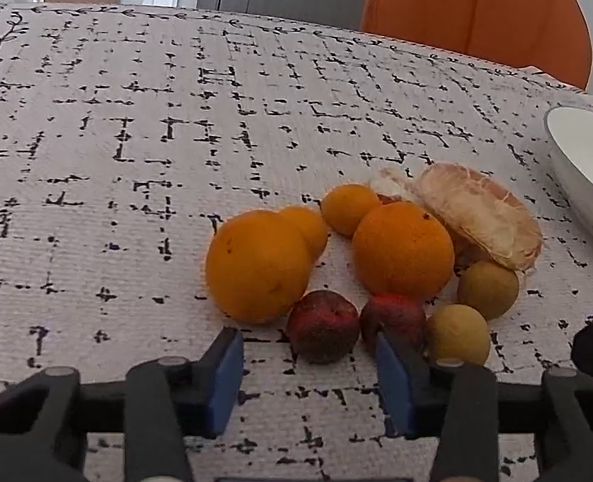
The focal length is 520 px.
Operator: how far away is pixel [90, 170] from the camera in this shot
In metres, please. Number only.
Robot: 0.224
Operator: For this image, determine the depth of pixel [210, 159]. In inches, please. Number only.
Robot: 9.8
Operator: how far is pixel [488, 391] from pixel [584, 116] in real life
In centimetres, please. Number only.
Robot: 36.0
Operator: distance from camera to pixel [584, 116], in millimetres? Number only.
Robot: 361
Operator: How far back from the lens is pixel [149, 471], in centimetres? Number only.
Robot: 6.5
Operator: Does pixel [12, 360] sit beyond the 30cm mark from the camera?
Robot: nope
